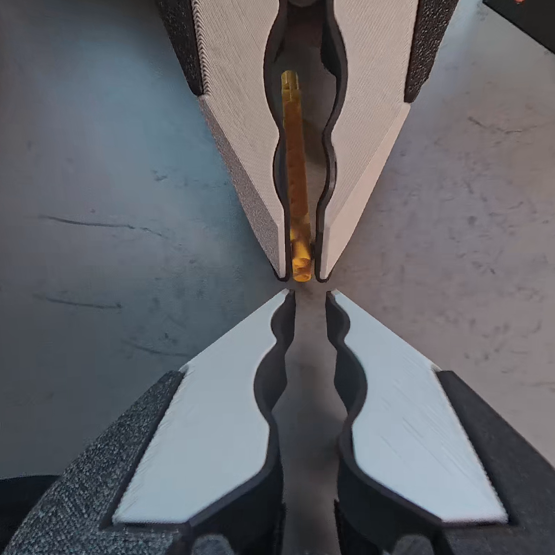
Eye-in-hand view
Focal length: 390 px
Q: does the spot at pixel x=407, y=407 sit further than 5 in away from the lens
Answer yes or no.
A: No
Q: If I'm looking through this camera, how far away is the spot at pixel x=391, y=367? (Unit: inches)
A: Roughly 3.6 in
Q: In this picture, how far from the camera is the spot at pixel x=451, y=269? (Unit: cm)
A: Roughly 16.7 cm
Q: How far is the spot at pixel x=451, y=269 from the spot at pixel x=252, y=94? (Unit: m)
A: Roughly 0.105 m
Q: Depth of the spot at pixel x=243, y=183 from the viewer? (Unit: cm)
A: Roughly 13.8 cm
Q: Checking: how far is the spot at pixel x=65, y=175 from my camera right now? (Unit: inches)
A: Roughly 7.7 in
